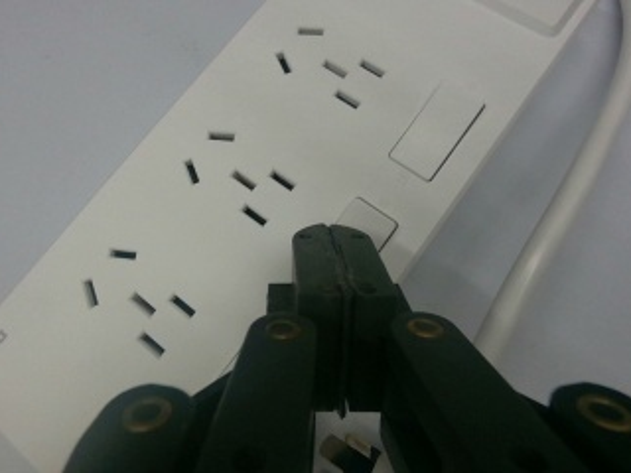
**Quick one: depth of the rocker switch at 371,223?**
4.5 in

**Tell me the distance between the camera and point 194,377.**
4.2 in

**Could you estimate how far point 466,251 is from the camera?**
5.4 in

**Is distance camera to point 480,190 smaller than 2 in?**
no

